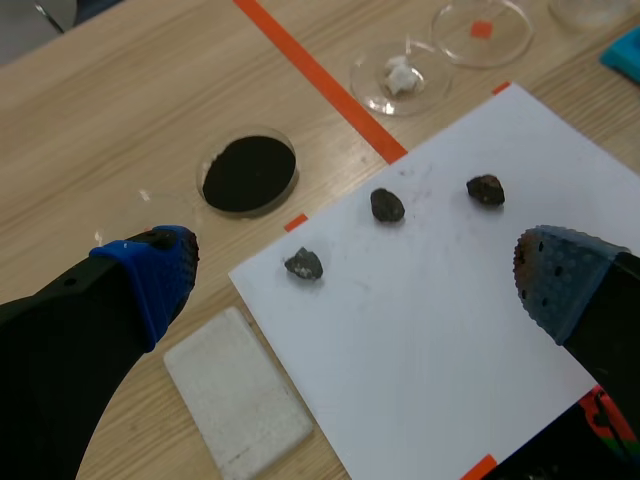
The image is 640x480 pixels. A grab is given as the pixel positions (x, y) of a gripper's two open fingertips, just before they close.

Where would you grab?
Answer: [[294, 292], [317, 244]]

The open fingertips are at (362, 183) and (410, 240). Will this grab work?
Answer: Yes

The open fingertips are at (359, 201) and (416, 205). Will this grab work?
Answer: Yes

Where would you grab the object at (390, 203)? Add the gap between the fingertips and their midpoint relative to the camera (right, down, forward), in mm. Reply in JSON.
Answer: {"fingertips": [[358, 208], [416, 210]], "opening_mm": 45, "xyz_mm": [49, -29, 306]}

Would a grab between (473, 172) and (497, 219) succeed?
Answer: Yes

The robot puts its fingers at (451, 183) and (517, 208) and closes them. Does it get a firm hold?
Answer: Yes

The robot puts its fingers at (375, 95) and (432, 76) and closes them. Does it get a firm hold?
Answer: Yes

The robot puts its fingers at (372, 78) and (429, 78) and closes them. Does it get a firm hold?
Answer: Yes

